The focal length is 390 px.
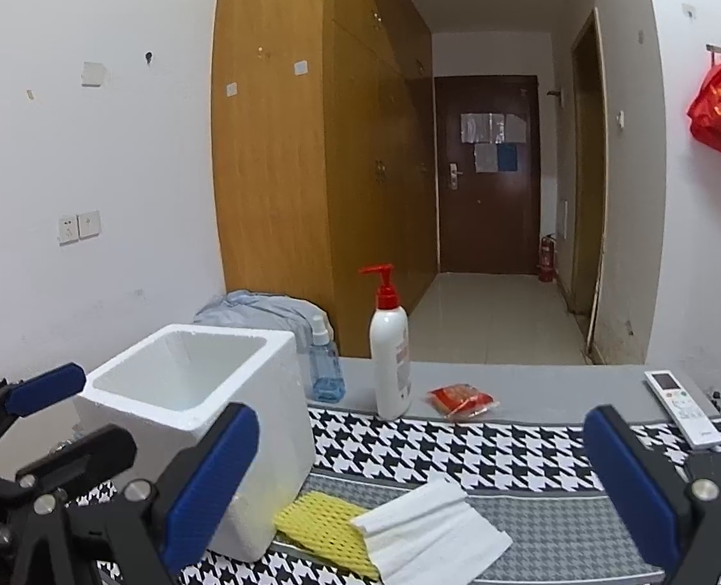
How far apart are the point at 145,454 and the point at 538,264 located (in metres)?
3.881

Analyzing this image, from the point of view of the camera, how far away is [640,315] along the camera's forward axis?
124.6 centimetres

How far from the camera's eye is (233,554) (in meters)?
0.283

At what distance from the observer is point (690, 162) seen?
0.912 m

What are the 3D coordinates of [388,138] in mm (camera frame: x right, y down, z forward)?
(149, -938, 2255)

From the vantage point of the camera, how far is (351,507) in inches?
13.29

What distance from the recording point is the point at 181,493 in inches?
2.86

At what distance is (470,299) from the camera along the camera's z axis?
3186mm

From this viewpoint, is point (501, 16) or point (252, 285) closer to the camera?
point (252, 285)

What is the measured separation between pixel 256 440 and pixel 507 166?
3.925m

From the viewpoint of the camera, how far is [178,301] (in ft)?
5.064

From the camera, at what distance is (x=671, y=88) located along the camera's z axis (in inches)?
34.00

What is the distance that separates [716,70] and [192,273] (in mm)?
2215

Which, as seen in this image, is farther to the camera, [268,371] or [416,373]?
[416,373]

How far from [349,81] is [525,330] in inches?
75.84

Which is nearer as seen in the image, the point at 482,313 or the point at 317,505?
the point at 317,505

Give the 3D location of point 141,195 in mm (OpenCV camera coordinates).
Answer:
(-861, -367, 1311)

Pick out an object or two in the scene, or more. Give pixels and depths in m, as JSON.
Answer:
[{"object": "red packet", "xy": [461, 399], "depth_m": 0.480}, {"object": "folded white cloth", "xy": [432, 536], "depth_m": 0.294}, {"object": "remote", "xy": [684, 409], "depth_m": 0.361}, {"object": "white foam box", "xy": [190, 377], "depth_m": 0.428}, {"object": "blue spray bottle", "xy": [324, 364], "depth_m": 0.544}]
